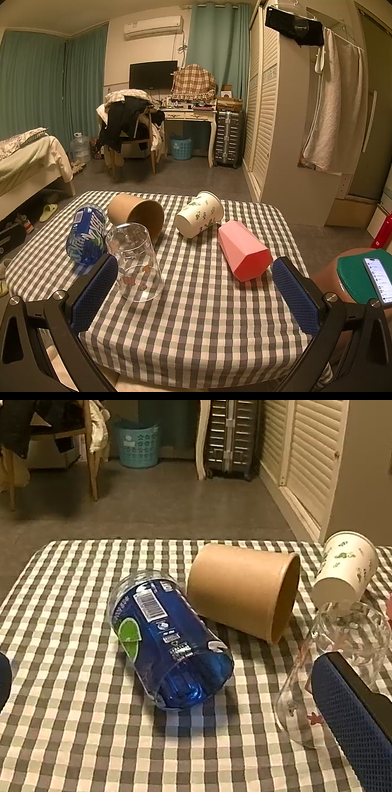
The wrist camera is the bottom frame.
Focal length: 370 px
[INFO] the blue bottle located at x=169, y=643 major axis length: 11.8 centimeters
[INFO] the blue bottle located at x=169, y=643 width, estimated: 6.0 centimeters
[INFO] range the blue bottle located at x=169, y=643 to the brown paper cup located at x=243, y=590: 8.9 centimeters
